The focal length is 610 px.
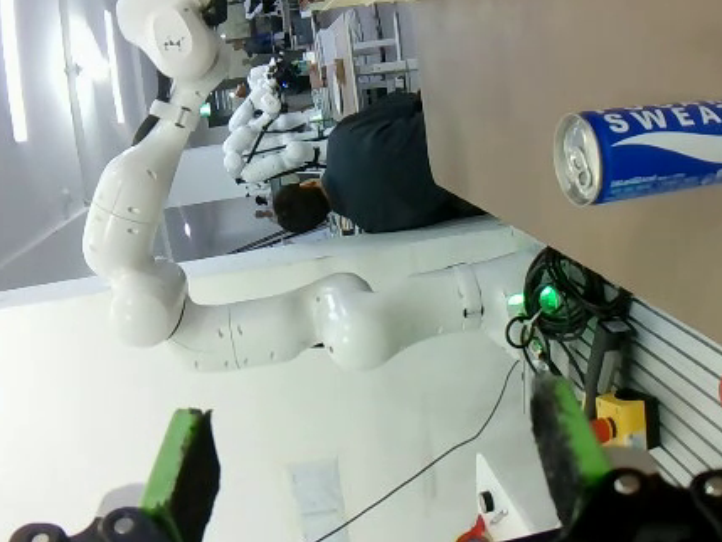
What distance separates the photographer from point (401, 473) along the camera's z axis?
7.149 feet

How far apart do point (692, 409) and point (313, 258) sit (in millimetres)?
1449

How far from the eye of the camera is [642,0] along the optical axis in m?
0.403

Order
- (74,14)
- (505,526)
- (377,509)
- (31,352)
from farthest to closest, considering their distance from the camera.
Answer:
(74,14) → (377,509) → (31,352) → (505,526)

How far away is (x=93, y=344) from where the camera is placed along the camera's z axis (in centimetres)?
194.5

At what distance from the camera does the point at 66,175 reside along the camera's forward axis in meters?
3.718

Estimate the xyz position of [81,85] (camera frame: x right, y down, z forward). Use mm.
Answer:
(-2096, -1358, 4026)

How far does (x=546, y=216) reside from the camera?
0.670 meters

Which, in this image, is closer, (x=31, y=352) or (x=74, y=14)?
(x=31, y=352)

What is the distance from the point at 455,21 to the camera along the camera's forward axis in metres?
0.836

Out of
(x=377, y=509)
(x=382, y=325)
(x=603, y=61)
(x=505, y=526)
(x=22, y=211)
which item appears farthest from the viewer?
(x=22, y=211)

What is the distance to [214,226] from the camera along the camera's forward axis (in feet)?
19.597

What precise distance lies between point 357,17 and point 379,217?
3.500 metres

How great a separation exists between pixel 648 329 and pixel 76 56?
14.242ft

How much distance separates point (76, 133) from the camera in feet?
12.853

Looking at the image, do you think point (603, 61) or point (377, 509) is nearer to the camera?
point (603, 61)

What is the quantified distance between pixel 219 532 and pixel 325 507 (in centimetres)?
43.3

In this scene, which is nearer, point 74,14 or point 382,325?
point 382,325

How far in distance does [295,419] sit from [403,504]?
1.849 feet

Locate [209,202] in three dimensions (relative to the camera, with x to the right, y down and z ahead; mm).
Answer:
(-1539, -680, 5970)

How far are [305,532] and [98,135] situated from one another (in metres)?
3.539

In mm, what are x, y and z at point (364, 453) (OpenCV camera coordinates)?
(10, 665, 2134)

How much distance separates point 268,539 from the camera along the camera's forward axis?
86.50 inches
